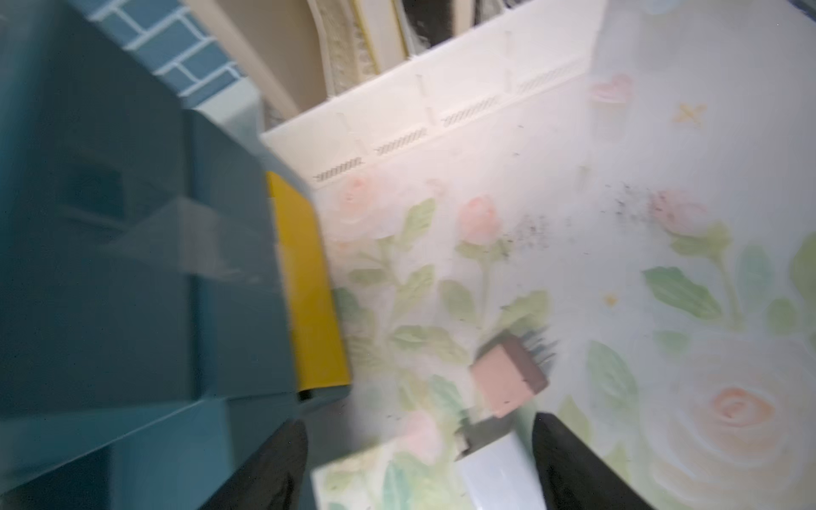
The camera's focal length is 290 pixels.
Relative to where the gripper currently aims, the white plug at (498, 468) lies 6.7 centimetres to the right and 14.2 centimetres down.
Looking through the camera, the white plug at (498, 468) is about 21.9 centimetres away.
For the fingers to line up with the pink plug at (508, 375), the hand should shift 7.2 centimetres to the right.
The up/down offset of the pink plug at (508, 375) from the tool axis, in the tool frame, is 7.7 centimetres down.
